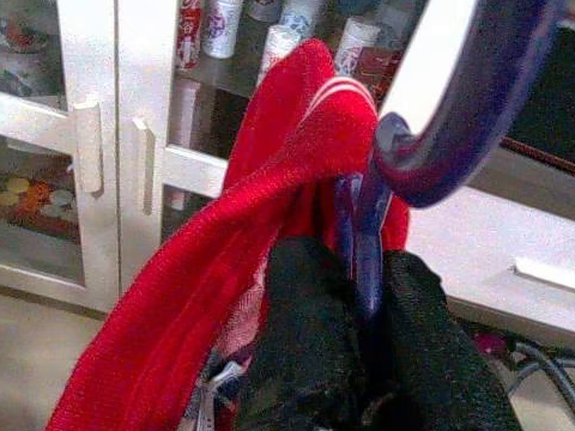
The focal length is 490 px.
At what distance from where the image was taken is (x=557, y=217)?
0.598 meters

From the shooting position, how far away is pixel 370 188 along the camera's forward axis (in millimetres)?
77

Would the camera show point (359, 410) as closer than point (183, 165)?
Yes

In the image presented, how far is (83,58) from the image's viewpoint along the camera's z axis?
0.516 m

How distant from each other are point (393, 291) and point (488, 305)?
2.376 ft

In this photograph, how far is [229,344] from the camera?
0.125m

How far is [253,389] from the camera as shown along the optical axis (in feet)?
0.198

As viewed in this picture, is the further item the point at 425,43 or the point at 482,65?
the point at 425,43

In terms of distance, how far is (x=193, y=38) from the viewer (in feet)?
1.768

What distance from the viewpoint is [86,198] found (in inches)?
25.82

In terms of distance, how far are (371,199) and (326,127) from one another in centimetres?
3.2

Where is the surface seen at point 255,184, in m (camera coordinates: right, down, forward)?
(-0.006, -0.006, 0.093)

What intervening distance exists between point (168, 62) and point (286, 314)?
50.2 cm

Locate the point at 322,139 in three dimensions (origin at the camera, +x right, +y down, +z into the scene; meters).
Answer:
(0.007, -0.016, 0.099)

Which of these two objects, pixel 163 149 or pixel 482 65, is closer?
pixel 482 65

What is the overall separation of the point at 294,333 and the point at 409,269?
0.024 meters

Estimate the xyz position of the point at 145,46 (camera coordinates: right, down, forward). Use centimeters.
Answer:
(-14.5, -17.4, 50.5)

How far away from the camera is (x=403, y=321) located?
0.068 m

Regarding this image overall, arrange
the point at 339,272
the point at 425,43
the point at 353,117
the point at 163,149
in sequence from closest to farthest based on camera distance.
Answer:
1. the point at 339,272
2. the point at 353,117
3. the point at 425,43
4. the point at 163,149

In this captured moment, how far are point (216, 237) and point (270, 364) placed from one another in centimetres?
4.1

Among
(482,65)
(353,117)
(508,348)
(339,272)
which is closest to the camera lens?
(482,65)

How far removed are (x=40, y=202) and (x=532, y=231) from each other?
73.3 centimetres

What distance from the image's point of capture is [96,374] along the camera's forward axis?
0.097m
